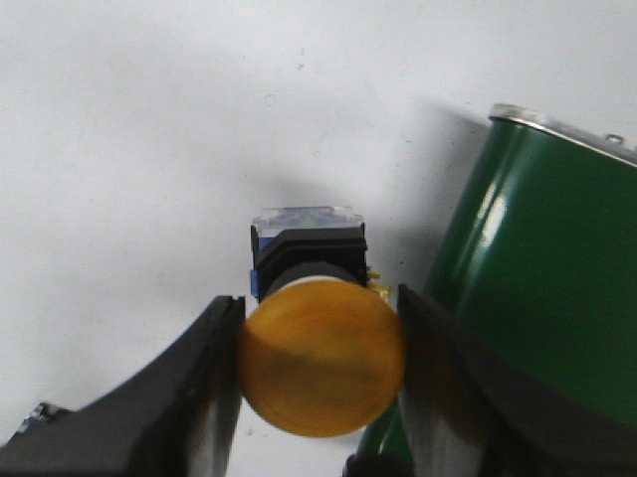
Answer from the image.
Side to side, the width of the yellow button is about thirty-seven millimetres.
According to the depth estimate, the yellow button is one hundred five millimetres from the camera.
